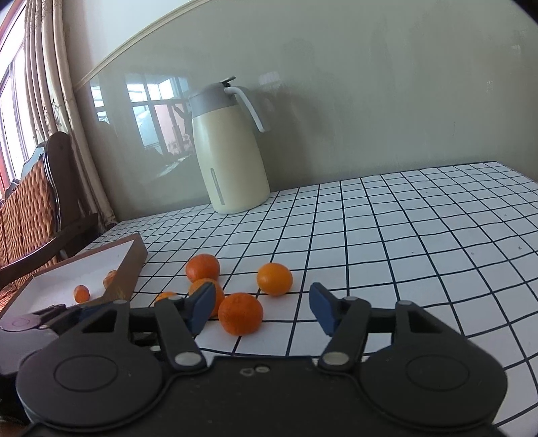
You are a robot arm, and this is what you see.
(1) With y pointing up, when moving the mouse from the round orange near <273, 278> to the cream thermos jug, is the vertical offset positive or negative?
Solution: positive
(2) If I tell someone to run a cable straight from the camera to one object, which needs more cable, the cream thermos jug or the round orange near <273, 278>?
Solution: the cream thermos jug
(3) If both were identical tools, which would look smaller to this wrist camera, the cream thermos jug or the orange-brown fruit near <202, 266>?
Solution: the cream thermos jug
